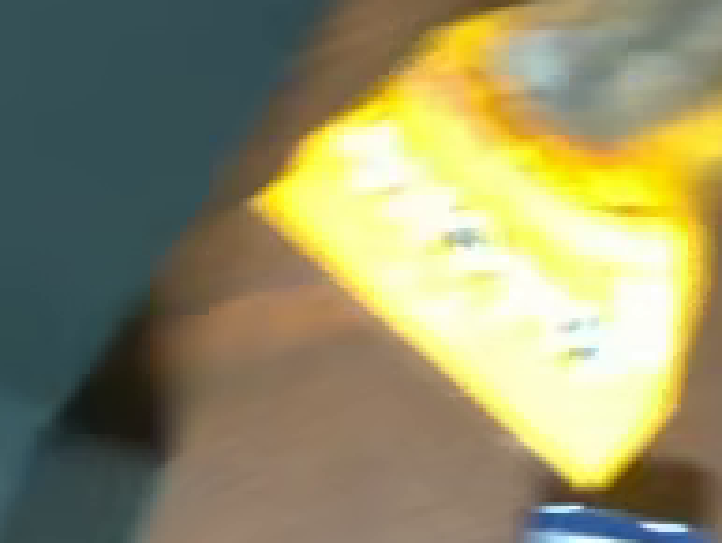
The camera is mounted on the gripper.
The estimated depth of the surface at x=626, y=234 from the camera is 27.4 centimeters.
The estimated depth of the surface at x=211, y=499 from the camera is 33.4 centimeters.
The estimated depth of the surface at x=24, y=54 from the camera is 33.2 centimeters.
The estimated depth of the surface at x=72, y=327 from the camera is 27.8 centimeters.
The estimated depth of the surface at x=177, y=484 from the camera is 33.7 centimeters.
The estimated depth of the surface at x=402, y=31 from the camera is 34.3 centimeters.
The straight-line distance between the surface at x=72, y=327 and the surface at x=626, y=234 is 12.5 centimeters.
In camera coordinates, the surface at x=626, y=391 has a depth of 28.9 centimeters.
